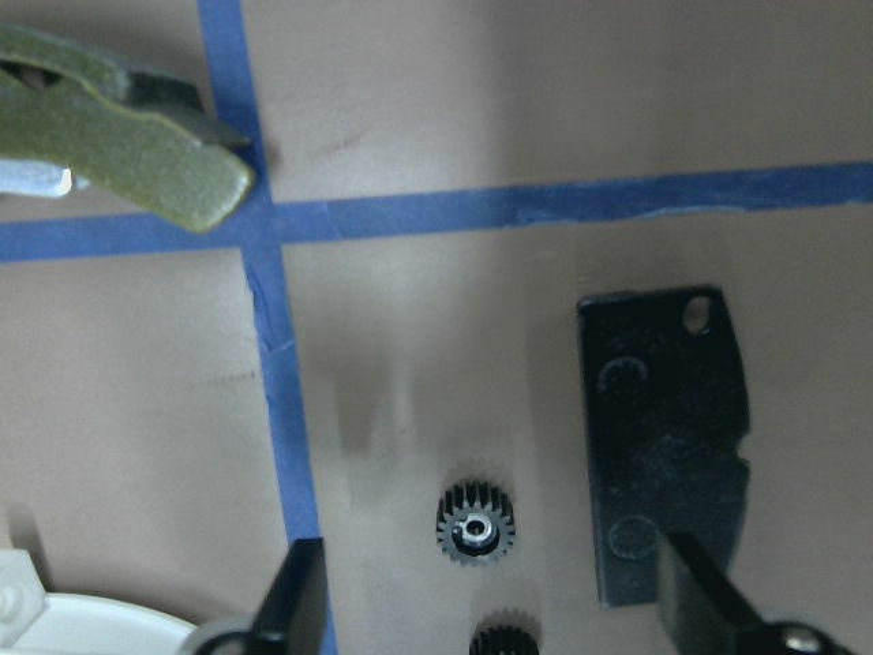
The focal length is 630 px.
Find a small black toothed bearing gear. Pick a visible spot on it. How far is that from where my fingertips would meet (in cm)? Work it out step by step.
Where the fingertips would meet: at (489, 557), depth ≈ 16.0 cm
Small black toothed bearing gear: at (474, 515), depth ≈ 17.2 cm
Forward = object depth − fingertip depth = 17.2 − 16.0 = 1.2 cm
Right of the fingertips ≈ -0.3 cm
Down from the fingertips ≈ -0.7 cm
Straight-line distance = √(forward² + right² + down²) = √(1.2² + (-0.3)² + (-0.7)²) = 1.4 cm
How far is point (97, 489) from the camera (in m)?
0.181
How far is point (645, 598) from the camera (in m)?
0.175
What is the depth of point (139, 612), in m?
0.188
